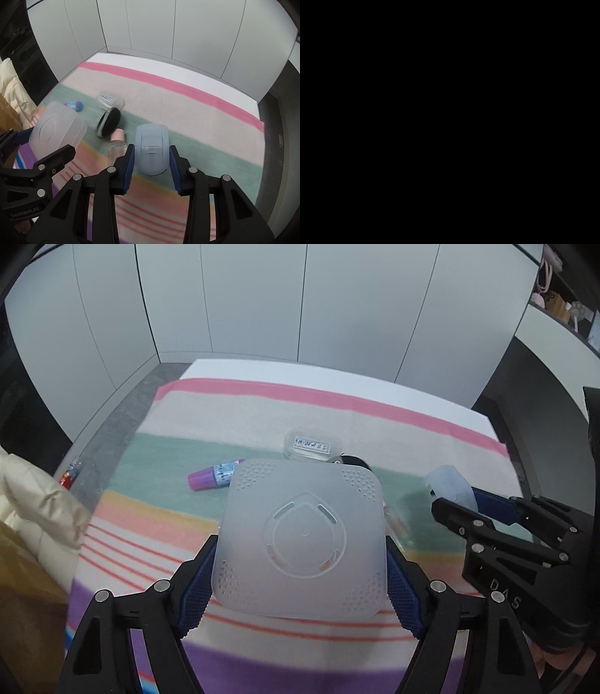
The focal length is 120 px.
Depth estimate for the pale-blue case at (151, 150), please. Report lengths in cm.
=> approximately 11.4 centimetres
how far away is point (60, 117) from the pale-blue case at (151, 150)
Report lengths in cm.
=> approximately 11.4 centimetres
Determine whether point (170, 200) is positioned at a distance of less than 30 centimetres from the camera. Return a boolean.
=> true
Give me the depth of point (74, 113). Report lengths in cm.
=> approximately 10.7 centimetres
